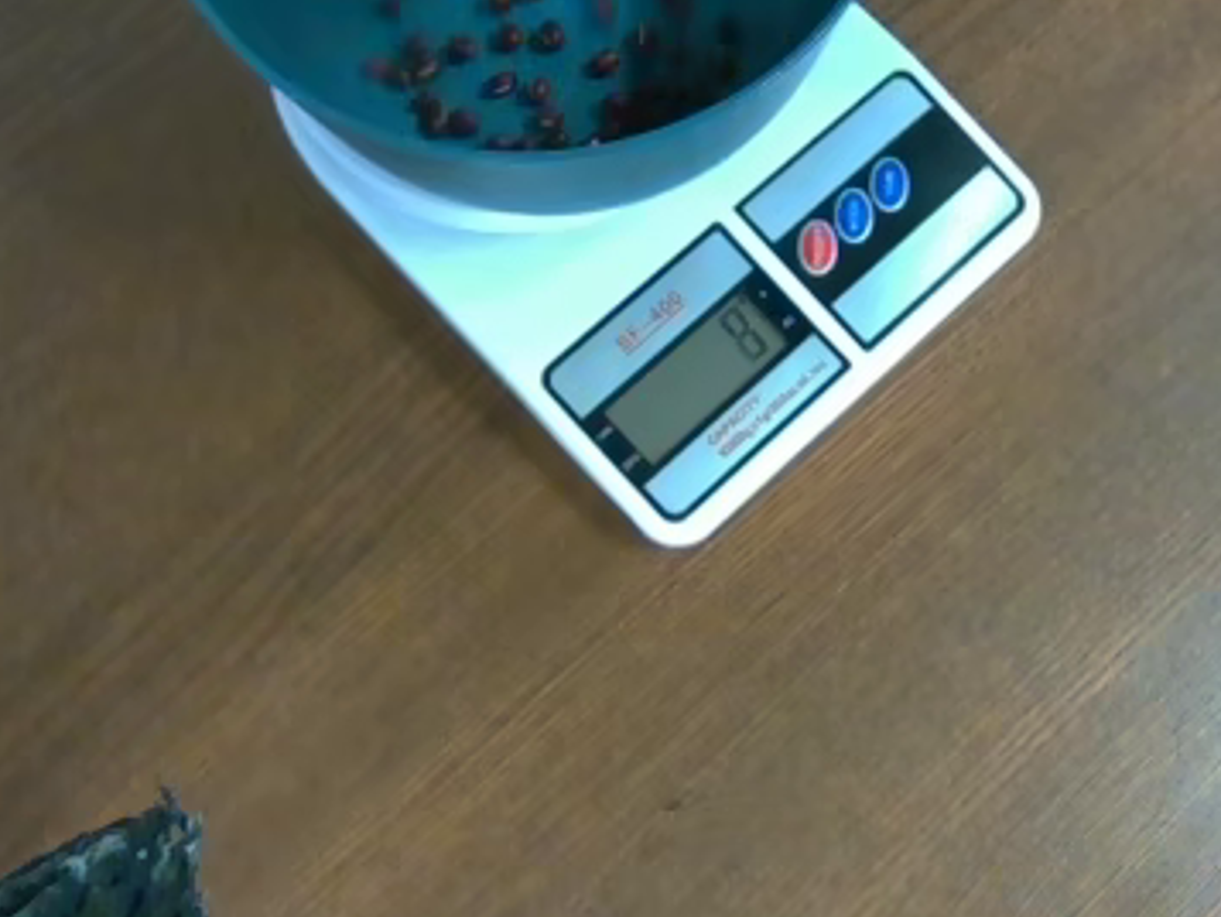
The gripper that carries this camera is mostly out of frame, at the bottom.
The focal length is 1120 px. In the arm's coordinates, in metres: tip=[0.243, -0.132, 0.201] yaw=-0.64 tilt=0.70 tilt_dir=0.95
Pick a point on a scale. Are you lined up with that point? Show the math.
Scale: pixel (696, 319)
Where the gripper would land, going straight down: (731, 810)
Error right in the image ≈ -0.012 m
Error up in the image ≈ 0.132 m
Image right, in the arm's axes = (cos(yaw), sin(yaw)) = (cos(-0.64), sin(-0.64)) = (0.802, -0.597)
Image up, in the arm's axes = (-sin(yaw), cos(yaw)) = (0.597, 0.802)
Move = error right × image right + error up × image up = -0.012 × (0.802, -0.597) + 0.132 × (0.597, 0.802) = (0.069, 0.113) m
New position = tip + move = (0.243, -0.132) + (0.069, 0.113) = (0.312, -0.019) m
Distance to move = √(0.069² + 0.113²) = 0.132 m
Lined up (within 0.02 m)? 0.132 ≥ 0.02, so no
